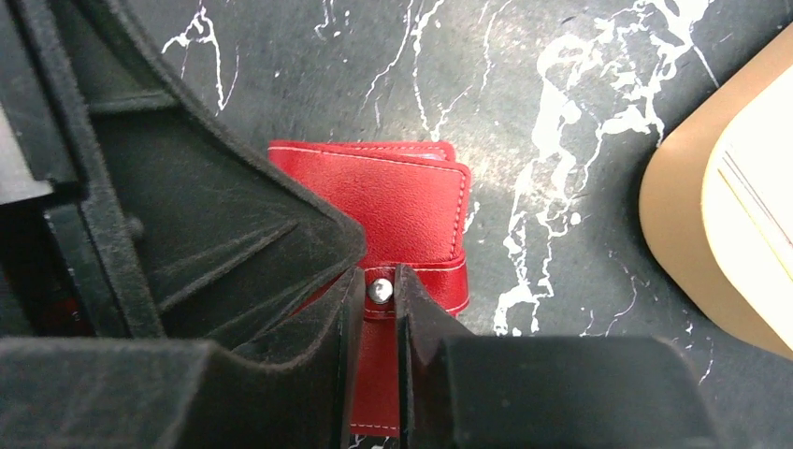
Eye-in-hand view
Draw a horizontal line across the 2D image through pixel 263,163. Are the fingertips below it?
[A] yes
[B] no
[A] yes
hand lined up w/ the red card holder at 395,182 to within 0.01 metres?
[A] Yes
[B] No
[B] No
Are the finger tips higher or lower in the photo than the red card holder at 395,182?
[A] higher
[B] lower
[B] lower
